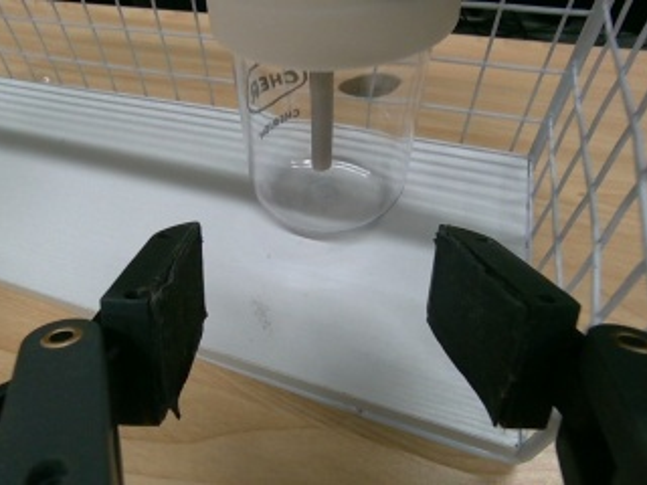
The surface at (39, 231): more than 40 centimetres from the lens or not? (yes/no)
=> No
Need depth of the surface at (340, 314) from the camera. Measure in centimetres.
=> Maybe 17.3 centimetres.
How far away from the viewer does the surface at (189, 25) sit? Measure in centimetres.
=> The camera is 39.2 centimetres from the surface at (189, 25).
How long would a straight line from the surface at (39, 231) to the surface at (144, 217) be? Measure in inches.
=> ~2.1 inches
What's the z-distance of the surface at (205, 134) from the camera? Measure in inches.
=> About 9.9 inches from the camera.
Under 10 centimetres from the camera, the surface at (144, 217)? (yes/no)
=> No
